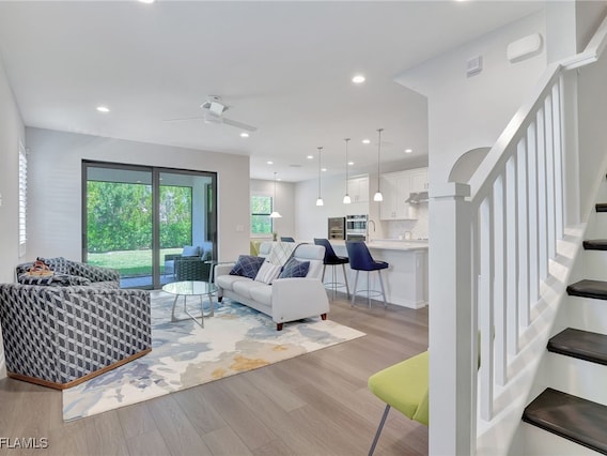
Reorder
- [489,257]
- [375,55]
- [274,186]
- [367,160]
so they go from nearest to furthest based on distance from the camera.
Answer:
[489,257]
[375,55]
[367,160]
[274,186]

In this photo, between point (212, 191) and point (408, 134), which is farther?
point (212, 191)

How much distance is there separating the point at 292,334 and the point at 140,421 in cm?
181

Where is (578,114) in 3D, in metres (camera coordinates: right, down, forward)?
(1.40, -0.58, 1.64)

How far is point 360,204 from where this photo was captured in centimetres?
852

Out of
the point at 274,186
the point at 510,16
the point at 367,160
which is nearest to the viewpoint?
the point at 510,16

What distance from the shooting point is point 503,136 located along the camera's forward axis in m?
1.19

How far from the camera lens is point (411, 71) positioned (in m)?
3.16

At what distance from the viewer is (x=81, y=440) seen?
6.46 ft

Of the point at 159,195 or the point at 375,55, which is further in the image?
the point at 159,195

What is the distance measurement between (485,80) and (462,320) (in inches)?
96.9

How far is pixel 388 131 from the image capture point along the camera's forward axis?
5255mm

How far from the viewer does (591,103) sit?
1756mm

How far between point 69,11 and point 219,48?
1.03 metres

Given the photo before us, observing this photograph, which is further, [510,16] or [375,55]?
[375,55]

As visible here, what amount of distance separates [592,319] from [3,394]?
12.0 ft

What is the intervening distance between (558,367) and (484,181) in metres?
0.83

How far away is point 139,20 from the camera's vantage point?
2.50 metres

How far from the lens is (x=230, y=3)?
90.4 inches

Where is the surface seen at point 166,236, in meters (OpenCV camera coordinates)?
(-2.56, 0.15, 6.36)

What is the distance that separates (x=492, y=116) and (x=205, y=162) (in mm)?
5441

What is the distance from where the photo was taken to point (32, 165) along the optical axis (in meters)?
5.14

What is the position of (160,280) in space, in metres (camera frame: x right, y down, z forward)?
(-2.64, 0.98, 6.31)
